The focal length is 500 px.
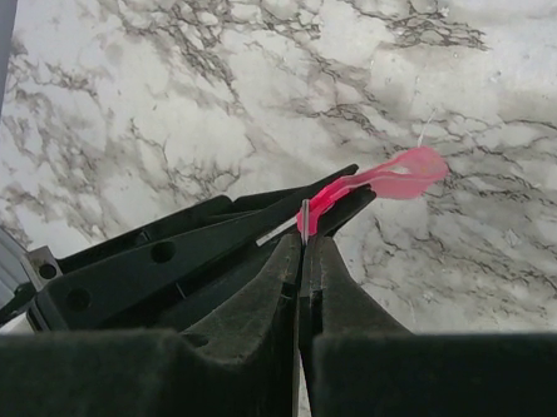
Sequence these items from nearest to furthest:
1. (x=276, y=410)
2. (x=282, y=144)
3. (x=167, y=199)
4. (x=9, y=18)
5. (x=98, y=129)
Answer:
(x=276, y=410), (x=282, y=144), (x=167, y=199), (x=98, y=129), (x=9, y=18)

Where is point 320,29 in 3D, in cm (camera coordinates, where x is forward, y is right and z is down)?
(35.3, 3.1, -13.1)

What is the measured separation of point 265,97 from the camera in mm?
390

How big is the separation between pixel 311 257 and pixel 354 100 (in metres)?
0.242

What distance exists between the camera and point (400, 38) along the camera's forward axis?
31.6 cm

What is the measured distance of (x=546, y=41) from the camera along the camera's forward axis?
0.262 metres

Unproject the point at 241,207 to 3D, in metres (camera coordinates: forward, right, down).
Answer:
(0.245, -0.018, -0.001)

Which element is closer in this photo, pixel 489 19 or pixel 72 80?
pixel 489 19

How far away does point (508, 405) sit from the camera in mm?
30

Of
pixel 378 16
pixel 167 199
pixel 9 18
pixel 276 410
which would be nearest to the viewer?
pixel 276 410

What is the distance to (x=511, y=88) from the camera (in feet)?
0.909

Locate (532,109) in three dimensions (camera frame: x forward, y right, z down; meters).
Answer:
(0.271, 0.148, -0.058)

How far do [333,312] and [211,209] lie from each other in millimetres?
166

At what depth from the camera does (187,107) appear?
17.47 inches

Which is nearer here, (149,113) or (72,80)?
(149,113)

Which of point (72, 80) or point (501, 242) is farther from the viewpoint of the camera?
point (72, 80)

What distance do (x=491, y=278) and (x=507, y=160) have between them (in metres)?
0.074

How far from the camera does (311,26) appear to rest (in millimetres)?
357

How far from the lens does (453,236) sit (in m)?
0.309

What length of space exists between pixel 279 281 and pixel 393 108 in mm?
248

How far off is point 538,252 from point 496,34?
0.435 feet

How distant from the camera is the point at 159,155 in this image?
47.2 cm
